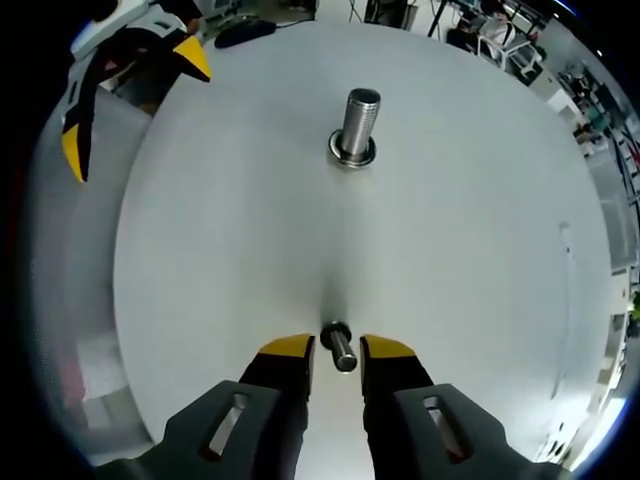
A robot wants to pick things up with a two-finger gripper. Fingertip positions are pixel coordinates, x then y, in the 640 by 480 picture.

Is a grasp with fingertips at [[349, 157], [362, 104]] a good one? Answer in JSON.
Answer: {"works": true}

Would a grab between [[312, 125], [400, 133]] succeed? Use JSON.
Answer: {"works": true}

